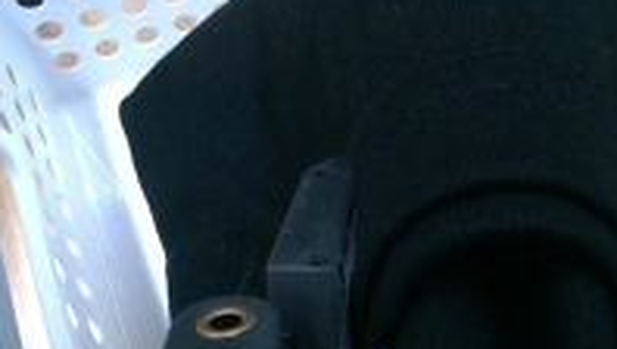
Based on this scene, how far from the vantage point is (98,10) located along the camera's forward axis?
254 millimetres

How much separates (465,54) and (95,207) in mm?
200

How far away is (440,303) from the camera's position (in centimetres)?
7.0

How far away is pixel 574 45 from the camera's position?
0.083 m

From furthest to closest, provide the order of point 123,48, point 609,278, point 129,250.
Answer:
point 123,48
point 129,250
point 609,278

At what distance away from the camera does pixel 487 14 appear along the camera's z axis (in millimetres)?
84

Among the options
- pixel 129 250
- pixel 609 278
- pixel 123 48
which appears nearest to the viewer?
pixel 609 278

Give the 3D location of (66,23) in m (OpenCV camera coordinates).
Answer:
(-0.083, -0.053, 0.249)

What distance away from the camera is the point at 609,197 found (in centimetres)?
7.1

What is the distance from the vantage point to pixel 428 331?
0.227ft

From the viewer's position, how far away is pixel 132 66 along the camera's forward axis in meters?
0.277

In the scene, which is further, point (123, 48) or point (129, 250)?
point (123, 48)

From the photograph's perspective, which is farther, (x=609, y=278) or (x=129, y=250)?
(x=129, y=250)

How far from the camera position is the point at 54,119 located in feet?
0.887

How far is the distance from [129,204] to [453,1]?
0.630ft

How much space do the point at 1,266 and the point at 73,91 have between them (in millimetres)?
120

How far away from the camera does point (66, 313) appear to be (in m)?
0.193

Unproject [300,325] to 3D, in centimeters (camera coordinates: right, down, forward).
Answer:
(-0.1, 1.7, 7.7)

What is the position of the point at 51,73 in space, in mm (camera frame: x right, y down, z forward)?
(-93, -38, 264)

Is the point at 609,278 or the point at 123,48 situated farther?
the point at 123,48

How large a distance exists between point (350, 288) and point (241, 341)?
0.015m
